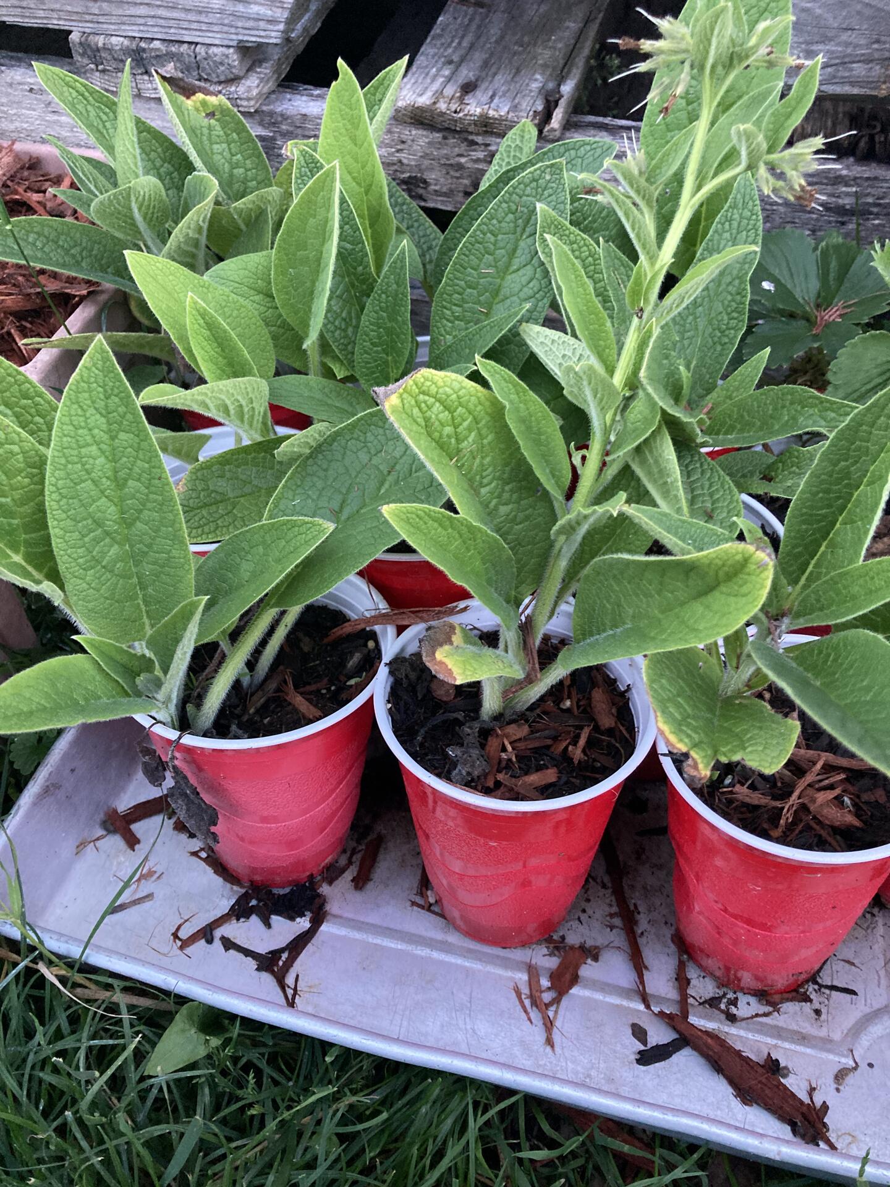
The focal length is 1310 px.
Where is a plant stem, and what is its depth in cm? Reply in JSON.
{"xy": [233, 667], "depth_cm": 44.5}
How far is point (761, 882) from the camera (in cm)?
43.2
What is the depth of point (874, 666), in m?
0.36
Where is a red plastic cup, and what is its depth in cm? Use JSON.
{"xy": [509, 838], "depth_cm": 44.1}
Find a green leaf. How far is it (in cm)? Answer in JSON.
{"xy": [113, 508], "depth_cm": 40.6}
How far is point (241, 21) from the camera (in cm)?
61.1
